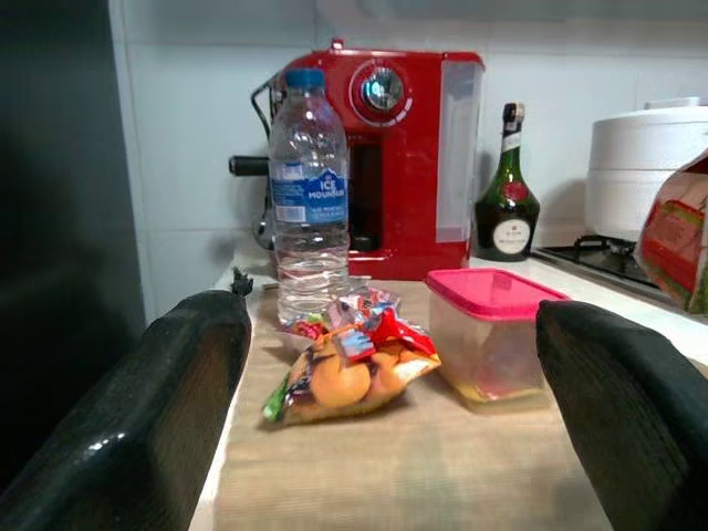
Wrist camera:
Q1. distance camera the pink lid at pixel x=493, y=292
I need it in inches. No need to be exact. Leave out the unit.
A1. 11

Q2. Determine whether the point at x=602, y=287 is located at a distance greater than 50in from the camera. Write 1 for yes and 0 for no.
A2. 0

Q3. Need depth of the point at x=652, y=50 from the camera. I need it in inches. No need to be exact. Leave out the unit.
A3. 31

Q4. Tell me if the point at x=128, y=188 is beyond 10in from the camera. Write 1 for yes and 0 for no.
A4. 1

